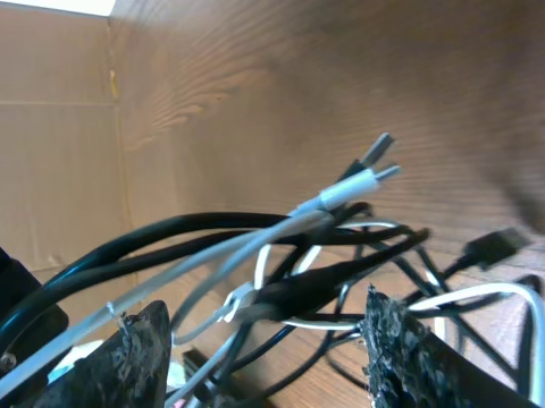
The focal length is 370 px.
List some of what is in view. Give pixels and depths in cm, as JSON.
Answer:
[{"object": "cardboard wall", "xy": [0, 146], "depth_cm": 78.7}]

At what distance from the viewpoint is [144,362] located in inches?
3.16

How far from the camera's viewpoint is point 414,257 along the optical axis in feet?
0.814

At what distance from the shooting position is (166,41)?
0.577 m

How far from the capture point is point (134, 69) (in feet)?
2.438

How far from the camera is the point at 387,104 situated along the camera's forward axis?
0.252 meters

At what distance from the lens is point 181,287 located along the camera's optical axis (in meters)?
0.651

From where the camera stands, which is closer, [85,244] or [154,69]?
[154,69]

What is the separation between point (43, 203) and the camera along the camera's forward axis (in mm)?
833

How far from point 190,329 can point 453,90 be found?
0.565 metres

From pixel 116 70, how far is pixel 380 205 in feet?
2.719

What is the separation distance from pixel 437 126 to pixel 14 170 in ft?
2.929

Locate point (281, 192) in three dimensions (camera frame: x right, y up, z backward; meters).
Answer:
(0.008, 0.012, -0.366)

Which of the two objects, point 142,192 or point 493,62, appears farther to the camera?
point 142,192

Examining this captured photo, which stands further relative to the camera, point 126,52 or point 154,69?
point 126,52

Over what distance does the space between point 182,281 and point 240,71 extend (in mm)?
389

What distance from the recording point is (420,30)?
0.225 metres

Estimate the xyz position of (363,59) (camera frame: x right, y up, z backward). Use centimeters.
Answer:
(6.5, 10.3, -26.3)
